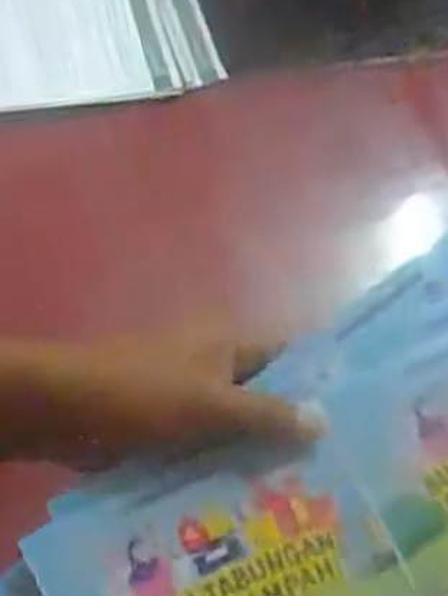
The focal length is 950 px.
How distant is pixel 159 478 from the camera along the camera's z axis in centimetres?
42.6

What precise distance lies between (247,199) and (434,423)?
55.8cm

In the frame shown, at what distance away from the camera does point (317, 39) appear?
1.407m

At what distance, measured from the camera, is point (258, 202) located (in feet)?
3.198

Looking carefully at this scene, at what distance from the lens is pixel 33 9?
1030 mm

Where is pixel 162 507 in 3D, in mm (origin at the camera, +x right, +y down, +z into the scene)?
(-28, 94, 420)

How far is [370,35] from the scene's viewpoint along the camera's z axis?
139.2 cm

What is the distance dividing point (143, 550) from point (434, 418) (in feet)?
0.504

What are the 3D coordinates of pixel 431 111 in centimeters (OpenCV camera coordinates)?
(18.6, -16.4, 89.1)

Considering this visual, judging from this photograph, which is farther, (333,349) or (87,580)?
(333,349)

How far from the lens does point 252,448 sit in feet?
1.441

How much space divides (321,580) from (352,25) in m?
1.091

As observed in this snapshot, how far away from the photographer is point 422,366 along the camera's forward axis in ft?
1.540

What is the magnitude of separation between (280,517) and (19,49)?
766 millimetres

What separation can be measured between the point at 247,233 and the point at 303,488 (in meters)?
0.582

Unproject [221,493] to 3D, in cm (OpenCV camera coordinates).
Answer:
(-0.1, 9.0, 43.0)

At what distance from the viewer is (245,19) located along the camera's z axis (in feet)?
4.530

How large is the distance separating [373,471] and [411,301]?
9.0 cm

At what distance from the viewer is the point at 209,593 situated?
1.361 feet
